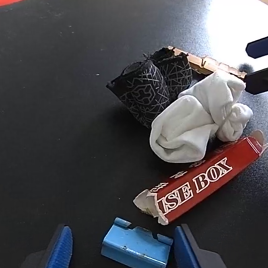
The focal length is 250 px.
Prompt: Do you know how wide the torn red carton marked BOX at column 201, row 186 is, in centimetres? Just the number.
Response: 1.8

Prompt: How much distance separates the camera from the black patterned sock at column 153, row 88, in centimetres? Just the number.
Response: 14.0

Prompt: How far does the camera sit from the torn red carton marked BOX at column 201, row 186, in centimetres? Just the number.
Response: 12.5

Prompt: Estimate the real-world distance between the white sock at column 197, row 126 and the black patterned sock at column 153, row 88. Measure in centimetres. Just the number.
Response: 3.5

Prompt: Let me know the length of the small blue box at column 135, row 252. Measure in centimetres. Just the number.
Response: 3.2

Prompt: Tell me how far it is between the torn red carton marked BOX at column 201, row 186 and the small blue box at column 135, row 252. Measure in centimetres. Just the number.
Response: 4.8

